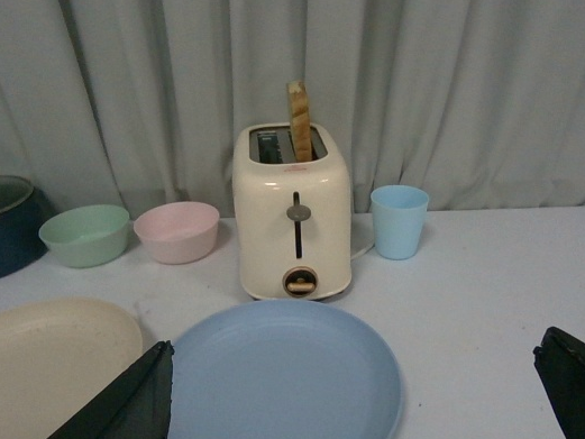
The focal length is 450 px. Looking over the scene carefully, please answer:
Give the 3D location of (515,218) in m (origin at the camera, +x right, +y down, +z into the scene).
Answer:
(0.361, -0.002, 0.712)

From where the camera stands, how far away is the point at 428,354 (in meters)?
0.450

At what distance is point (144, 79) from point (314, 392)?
0.447 m

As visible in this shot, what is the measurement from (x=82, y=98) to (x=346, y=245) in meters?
0.411

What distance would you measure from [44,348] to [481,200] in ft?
2.141

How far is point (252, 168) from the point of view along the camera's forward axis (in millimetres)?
478

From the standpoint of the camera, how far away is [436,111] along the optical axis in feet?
2.068

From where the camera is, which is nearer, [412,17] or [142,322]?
[142,322]

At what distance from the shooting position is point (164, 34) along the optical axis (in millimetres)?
586

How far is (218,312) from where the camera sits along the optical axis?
1.578 feet

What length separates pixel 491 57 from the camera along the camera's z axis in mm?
605

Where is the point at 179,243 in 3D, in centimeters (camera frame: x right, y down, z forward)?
(-15.1, 3.2, 59.8)

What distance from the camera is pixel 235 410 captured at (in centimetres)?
39.2

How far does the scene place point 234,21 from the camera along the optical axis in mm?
565

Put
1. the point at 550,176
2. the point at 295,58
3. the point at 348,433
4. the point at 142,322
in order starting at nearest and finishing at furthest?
the point at 348,433 < the point at 142,322 < the point at 295,58 < the point at 550,176

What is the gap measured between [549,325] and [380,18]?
1.402ft

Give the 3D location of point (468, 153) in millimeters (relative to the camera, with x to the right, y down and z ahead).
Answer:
(267, -100, 676)

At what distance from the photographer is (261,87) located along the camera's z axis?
61.8cm

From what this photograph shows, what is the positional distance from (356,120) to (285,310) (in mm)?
301

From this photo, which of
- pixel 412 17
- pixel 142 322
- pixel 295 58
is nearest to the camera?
pixel 142 322

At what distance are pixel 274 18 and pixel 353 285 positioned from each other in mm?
352

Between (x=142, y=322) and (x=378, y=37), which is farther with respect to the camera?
(x=378, y=37)
